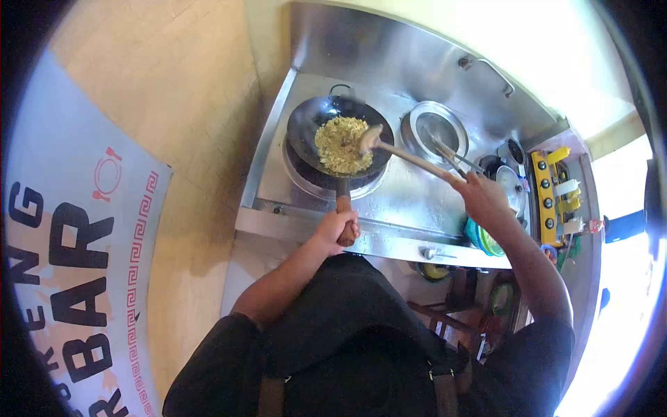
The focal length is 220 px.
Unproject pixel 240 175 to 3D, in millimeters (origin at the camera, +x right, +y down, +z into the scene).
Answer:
(-559, -191, 1195)

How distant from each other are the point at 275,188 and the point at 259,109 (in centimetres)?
75.7

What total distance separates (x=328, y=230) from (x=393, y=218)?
1.201ft

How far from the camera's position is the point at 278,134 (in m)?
0.773

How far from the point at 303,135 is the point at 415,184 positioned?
456mm

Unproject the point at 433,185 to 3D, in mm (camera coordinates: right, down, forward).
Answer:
(394, -87, 790)

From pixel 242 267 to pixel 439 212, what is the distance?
3.260 ft

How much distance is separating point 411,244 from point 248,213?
22.89 inches

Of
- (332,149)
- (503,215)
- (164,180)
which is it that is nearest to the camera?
(503,215)

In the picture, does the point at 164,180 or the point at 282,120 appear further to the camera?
the point at 282,120

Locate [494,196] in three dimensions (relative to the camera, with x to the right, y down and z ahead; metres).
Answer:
(0.273, -0.019, 0.293)

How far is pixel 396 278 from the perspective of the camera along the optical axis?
4.755ft

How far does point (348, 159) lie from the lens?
0.685 meters

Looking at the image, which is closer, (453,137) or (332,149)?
(332,149)

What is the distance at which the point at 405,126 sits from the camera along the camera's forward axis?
2.706 feet

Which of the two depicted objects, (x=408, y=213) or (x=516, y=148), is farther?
(x=516, y=148)

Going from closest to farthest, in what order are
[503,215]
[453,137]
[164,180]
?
[503,215] → [164,180] → [453,137]

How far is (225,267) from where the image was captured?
1.177 m

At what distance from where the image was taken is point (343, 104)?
75.4 cm

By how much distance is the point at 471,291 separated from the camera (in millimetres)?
1215

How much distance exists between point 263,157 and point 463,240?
875 mm

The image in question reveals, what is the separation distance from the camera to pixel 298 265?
0.419m

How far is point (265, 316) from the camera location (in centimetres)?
33.8
